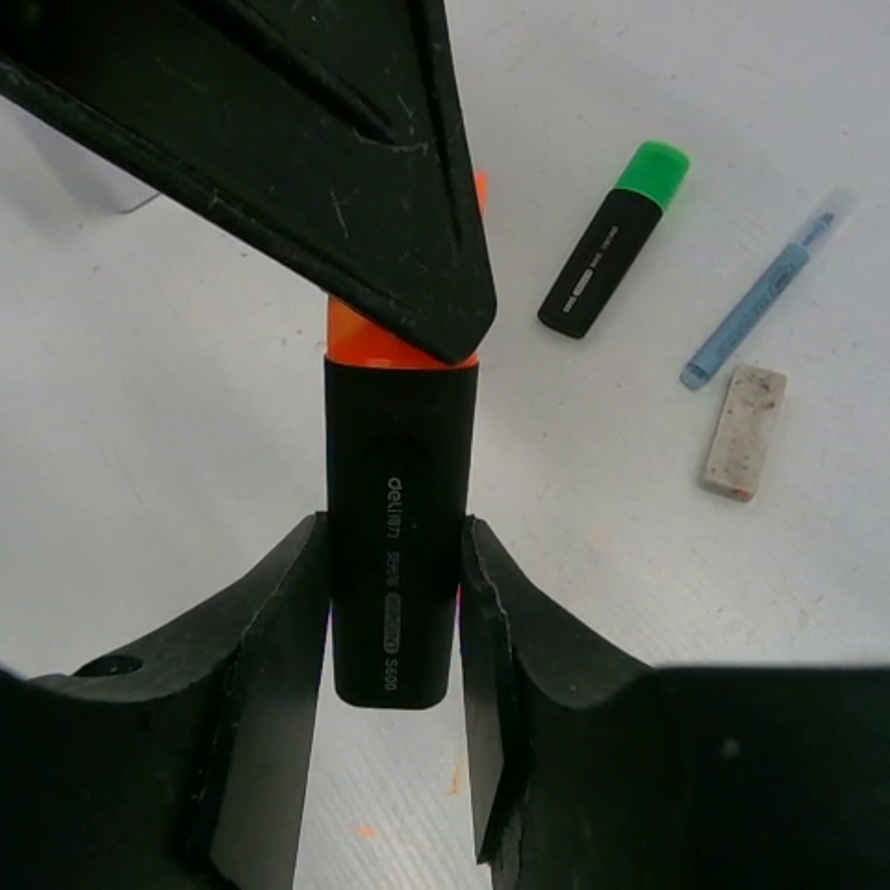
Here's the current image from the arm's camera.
Q1. What's the distance between the gripper's fingertips and the orange-capped highlighter at [399, 406]? Measure in mm. Just the number.
A1. 34

Q2. What's the distance between the gripper's fingertips and the blue pen at [840, 203]? Measure in mm. Just the number.
A2. 291

